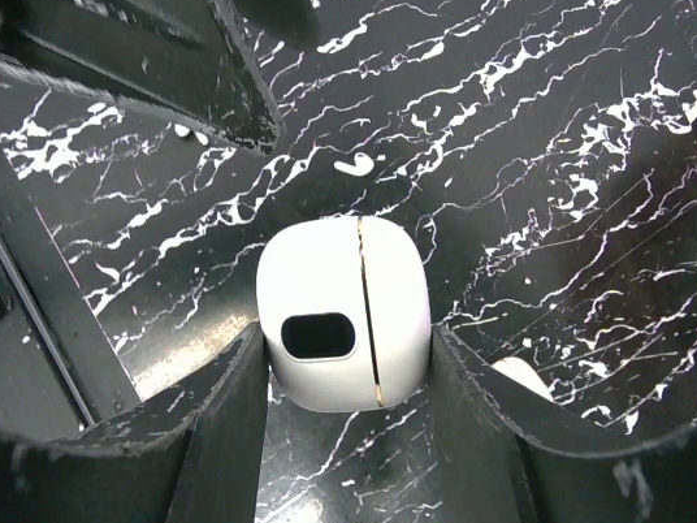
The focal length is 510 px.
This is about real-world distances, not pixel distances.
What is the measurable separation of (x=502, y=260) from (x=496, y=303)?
3.6cm

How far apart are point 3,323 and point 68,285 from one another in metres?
0.051

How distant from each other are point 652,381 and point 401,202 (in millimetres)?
233

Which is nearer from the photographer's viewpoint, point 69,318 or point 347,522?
point 347,522

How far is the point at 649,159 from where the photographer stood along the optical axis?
43.3 cm

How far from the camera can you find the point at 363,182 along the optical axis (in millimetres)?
422

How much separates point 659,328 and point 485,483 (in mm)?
377

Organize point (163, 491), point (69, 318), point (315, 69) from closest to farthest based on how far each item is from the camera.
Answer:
point (163, 491)
point (69, 318)
point (315, 69)

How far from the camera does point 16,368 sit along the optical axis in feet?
1.206

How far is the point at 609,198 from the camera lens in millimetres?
420

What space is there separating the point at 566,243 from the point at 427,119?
0.515 feet

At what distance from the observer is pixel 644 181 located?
1.396 feet

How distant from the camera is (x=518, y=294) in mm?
393

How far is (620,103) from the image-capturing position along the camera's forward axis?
0.450 metres

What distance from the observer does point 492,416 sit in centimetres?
8.0

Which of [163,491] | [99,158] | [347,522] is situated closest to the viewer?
[163,491]

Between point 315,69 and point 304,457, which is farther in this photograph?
point 315,69

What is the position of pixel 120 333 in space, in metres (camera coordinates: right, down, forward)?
(-0.170, 0.054, 0.379)

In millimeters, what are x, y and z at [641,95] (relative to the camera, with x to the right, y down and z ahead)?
(264, -150, 453)

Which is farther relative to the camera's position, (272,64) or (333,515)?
(272,64)

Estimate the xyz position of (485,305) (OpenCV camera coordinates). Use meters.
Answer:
(0.105, 0.033, 0.390)

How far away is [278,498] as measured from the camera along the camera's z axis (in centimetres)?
34.5

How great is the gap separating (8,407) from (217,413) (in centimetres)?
35.9
